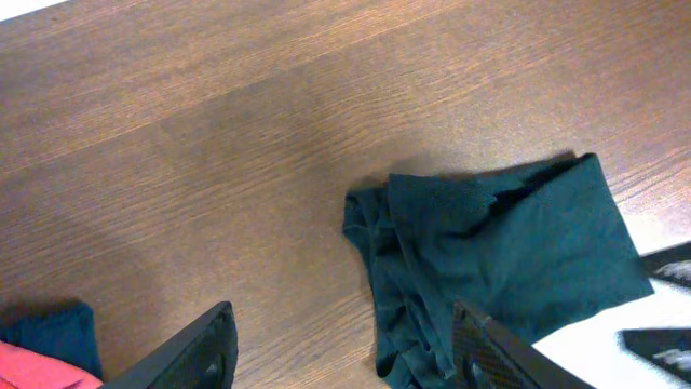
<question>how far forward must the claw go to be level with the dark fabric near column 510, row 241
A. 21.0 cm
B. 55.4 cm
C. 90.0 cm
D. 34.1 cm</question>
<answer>A.</answer>
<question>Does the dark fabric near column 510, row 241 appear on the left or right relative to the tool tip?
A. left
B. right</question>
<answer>B.</answer>
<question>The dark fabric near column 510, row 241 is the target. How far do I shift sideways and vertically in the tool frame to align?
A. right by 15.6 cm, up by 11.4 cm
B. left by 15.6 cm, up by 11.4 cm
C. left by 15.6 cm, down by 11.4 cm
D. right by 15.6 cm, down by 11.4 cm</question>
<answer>D.</answer>
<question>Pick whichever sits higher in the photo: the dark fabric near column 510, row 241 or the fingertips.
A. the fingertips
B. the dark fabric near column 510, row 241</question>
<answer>B.</answer>
